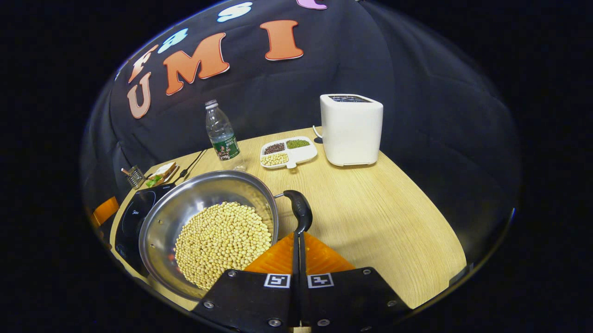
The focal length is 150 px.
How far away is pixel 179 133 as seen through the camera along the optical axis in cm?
54.0

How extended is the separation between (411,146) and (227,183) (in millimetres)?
756

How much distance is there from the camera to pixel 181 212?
8.90 inches

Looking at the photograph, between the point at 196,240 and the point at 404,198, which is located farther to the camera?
the point at 404,198

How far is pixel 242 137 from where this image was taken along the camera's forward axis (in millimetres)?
634

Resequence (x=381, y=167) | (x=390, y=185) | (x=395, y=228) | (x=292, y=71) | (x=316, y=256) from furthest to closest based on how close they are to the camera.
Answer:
(x=292, y=71)
(x=381, y=167)
(x=390, y=185)
(x=395, y=228)
(x=316, y=256)

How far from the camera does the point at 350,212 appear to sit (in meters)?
0.220

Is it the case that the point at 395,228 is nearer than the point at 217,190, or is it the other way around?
the point at 395,228

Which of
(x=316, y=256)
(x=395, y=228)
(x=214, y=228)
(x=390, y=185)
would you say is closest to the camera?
(x=316, y=256)

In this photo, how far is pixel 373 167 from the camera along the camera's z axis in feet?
1.006

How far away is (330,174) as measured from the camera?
0.312 metres

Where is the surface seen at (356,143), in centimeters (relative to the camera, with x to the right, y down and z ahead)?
(12.1, -6.3, 28.2)

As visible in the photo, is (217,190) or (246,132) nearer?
(217,190)

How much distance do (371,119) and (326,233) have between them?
246 mm

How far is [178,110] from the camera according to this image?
0.466 m

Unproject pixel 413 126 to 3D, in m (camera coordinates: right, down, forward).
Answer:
(0.538, -0.231, 0.492)

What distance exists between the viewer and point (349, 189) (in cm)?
26.4

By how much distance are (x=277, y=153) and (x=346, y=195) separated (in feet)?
0.734

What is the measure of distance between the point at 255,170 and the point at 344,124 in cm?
25.1

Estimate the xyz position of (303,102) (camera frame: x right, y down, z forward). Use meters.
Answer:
(0.026, -0.326, 0.567)

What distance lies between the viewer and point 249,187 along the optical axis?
0.789 ft

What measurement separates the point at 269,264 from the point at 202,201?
0.252 metres

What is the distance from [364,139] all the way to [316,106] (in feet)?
1.296
